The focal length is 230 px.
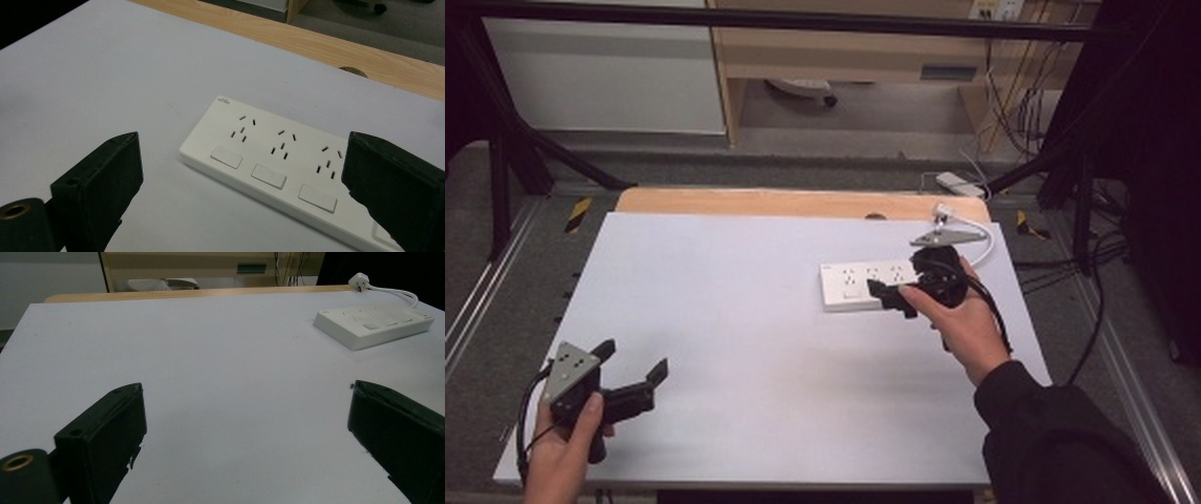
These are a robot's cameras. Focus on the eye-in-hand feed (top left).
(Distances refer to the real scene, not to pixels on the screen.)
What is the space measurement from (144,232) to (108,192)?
16.8 cm

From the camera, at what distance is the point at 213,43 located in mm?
373

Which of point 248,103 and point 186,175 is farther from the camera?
point 248,103

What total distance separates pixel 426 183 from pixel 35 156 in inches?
13.93

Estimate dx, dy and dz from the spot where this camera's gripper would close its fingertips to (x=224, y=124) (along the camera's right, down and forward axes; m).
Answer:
(-0.006, -0.008, 0.133)

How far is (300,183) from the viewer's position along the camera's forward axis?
20.1 cm

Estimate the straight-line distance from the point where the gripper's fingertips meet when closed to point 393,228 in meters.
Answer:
0.07

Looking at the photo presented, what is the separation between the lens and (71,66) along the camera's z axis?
373 millimetres

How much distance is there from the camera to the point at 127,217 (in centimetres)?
22.1

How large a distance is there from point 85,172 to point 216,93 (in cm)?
25.1

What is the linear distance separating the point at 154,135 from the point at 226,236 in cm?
14.1

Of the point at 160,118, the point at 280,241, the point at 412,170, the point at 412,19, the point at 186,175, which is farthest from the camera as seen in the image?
the point at 412,19

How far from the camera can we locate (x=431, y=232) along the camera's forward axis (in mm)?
60

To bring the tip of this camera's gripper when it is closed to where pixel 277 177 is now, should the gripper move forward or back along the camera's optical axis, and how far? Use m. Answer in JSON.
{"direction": "forward", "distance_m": 0.092}

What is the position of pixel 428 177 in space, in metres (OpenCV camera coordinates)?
(0.056, 0.014, 0.061)

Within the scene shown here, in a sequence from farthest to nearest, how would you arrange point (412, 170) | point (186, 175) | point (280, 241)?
1. point (186, 175)
2. point (280, 241)
3. point (412, 170)

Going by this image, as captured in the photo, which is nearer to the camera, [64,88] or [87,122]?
[87,122]

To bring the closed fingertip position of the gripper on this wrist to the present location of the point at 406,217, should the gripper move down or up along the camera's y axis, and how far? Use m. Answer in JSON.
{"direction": "down", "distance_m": 0.021}

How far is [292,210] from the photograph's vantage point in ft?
0.65

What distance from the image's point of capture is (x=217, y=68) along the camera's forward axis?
1.102 feet

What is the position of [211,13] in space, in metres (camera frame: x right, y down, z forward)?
(-0.022, -0.228, 0.465)

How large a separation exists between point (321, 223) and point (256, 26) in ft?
1.17

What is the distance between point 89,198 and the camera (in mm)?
60

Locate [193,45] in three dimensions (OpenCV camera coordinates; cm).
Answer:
(-4.7, -13.2, 37.4)

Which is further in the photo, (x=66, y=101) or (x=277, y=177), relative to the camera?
(x=66, y=101)

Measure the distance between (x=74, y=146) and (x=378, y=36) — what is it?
160.7 centimetres

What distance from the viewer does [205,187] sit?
9.14 inches
